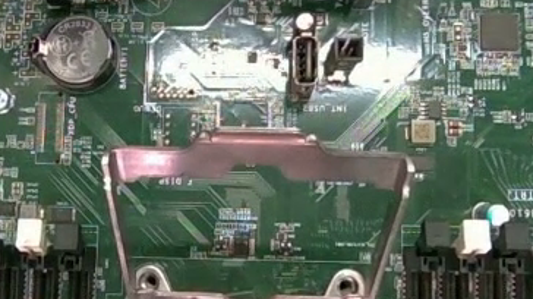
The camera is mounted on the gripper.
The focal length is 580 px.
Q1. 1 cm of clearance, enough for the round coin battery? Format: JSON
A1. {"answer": false}

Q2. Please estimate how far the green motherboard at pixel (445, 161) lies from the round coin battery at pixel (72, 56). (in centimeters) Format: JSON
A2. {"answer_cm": 11}

